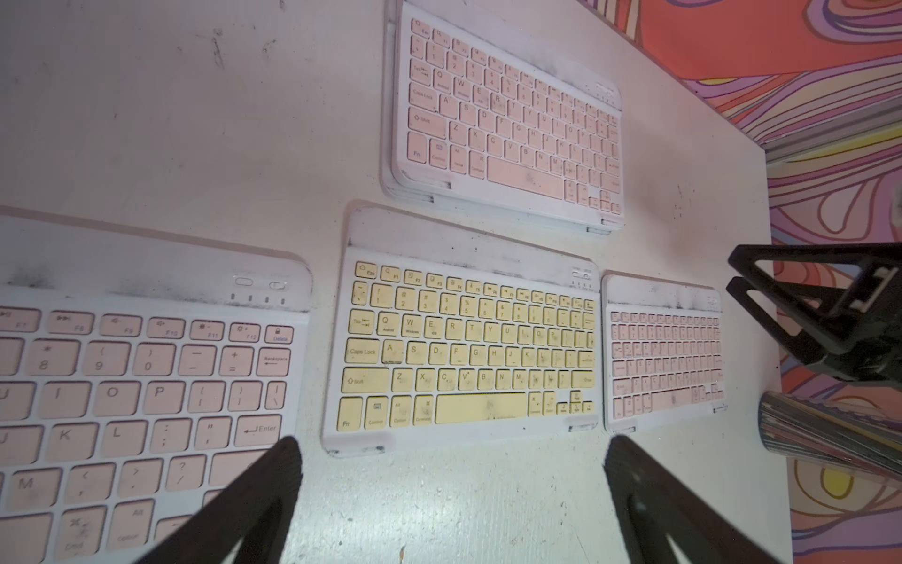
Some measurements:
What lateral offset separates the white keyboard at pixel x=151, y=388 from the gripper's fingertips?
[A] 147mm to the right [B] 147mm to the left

B

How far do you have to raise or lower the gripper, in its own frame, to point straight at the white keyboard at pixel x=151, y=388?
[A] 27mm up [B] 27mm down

B

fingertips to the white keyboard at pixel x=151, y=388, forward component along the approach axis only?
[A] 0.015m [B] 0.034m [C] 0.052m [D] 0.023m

C

